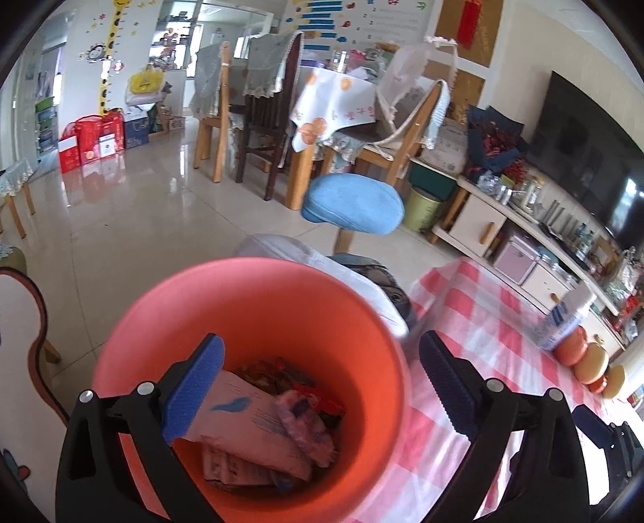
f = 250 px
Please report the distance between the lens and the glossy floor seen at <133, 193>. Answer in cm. 119.1 centimeters
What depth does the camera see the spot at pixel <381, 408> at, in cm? 15.3 centimeters
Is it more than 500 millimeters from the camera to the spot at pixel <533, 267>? yes
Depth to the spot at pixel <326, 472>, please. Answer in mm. 193 millimeters
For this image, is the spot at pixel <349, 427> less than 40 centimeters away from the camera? yes
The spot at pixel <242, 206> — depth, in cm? 128.8 centimeters
